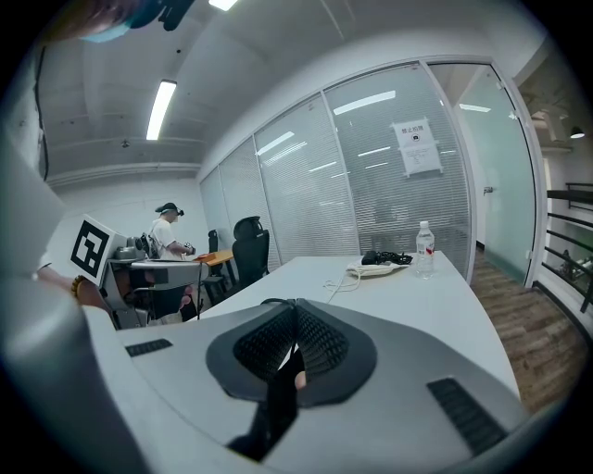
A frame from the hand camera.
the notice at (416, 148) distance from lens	0.84 metres.
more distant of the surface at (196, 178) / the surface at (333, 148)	The surface at (196, 178).
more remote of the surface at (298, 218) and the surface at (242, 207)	The surface at (242, 207).
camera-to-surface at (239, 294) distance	0.65 metres.
